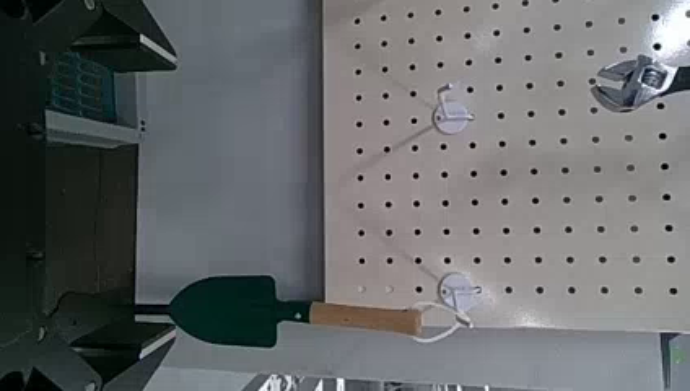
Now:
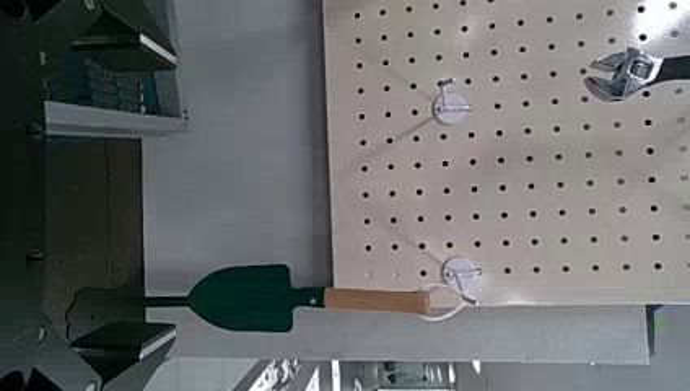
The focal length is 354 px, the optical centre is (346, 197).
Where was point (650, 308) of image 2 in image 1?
[664, 337]
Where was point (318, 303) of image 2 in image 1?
[303, 318]
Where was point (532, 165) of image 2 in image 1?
[537, 178]
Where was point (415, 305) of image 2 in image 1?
[405, 324]
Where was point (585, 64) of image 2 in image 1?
[593, 73]
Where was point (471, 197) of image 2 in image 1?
[471, 211]
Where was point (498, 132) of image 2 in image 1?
[501, 143]
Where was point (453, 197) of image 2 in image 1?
[452, 210]
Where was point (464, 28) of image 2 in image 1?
[467, 35]
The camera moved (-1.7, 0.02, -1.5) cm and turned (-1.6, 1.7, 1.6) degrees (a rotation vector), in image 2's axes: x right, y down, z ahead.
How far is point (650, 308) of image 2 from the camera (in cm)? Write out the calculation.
Match in image 1: (664, 337)
Lens distortion: small
With the camera's turn undone = (664, 337) rotated by (1.6, -1.7, -1.6) degrees = (646, 314)
Parallax in y = 314 - 308 = 6 px, too small to triangulate
Depth by eye ~ 37.9 cm
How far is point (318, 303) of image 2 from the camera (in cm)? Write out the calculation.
Match in image 1: (303, 318)
Lens distortion: small
With the camera's turn undone = (303, 318) rotated by (1.6, -1.7, -1.6) degrees = (296, 309)
Parallax in x = 296 - 318 = -22 px
Pixels from centre = 296 - 346 = -50 px
Depth = (focal length * move right - pixels from centre * move ahead) / parallax = (354 * (-1.7) - (-50) * (-1.5)) / (-22) = (-601.8 - 75) / (-22) = -676.8 / (-22) = 30.8 cm
